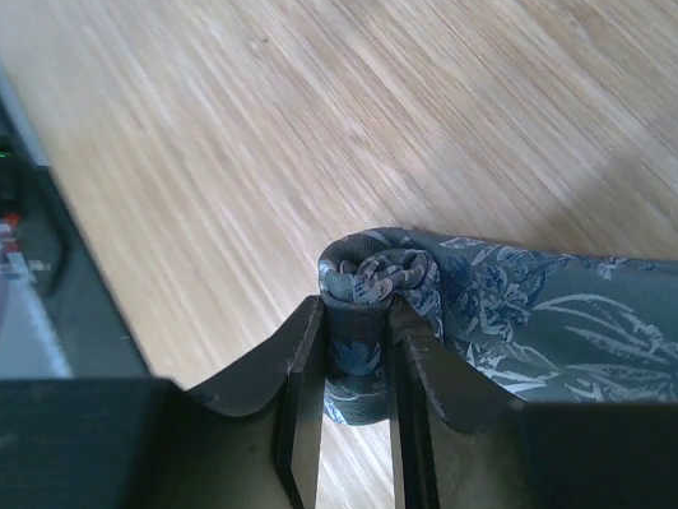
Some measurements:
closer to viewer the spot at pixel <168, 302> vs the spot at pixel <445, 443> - the spot at pixel <445, 443>
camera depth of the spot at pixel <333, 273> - 0.14 m
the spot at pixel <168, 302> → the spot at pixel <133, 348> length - 0.06 m
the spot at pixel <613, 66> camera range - 0.12 m
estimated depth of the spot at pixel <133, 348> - 0.32 m
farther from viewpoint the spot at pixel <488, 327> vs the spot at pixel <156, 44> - the spot at pixel <156, 44>
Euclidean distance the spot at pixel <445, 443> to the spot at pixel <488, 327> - 0.10 m
